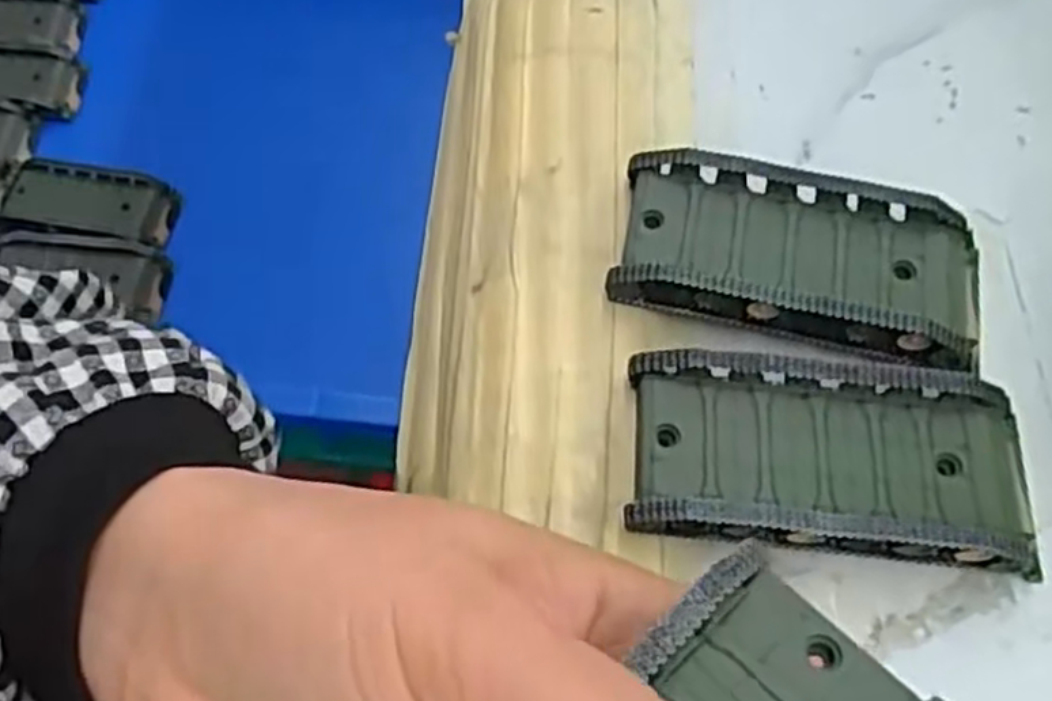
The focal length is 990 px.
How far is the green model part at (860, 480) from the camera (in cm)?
23.5
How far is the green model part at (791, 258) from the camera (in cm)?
26.2
